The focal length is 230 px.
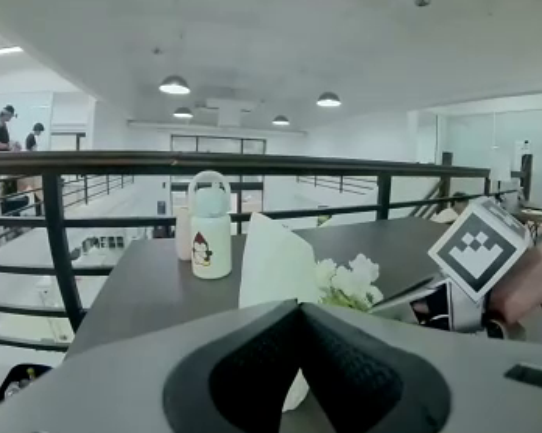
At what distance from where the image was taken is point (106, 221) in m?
0.774

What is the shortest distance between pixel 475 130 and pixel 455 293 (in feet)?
20.554

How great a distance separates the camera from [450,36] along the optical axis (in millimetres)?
2674

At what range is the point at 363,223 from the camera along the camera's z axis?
3.202 ft

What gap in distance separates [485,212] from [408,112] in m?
5.538

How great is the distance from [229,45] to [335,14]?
7.568ft

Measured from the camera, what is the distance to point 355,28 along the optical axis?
3294mm

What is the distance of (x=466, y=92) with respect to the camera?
290.7cm

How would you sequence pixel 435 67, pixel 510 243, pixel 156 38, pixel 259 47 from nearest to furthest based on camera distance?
pixel 510 243
pixel 435 67
pixel 156 38
pixel 259 47

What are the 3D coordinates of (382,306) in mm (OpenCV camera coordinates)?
(131, 112, 259)

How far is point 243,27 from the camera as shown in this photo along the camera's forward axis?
11.671ft

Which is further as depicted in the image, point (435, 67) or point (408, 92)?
point (408, 92)

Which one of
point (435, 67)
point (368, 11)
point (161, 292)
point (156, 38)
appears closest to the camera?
point (161, 292)

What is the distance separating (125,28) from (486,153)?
787.7cm

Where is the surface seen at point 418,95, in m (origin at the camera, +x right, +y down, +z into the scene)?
(2.943, -2.416, 3.759)

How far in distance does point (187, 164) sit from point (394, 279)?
72.0 cm

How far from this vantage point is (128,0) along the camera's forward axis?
8.336ft

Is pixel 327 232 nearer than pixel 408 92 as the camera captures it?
Yes

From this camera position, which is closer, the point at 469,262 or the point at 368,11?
the point at 469,262

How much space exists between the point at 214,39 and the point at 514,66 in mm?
5514

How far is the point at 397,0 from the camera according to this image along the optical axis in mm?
2333

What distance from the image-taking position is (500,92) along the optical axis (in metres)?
2.400

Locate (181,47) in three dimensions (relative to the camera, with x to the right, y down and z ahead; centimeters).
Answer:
(-200.1, -343.5, 409.8)
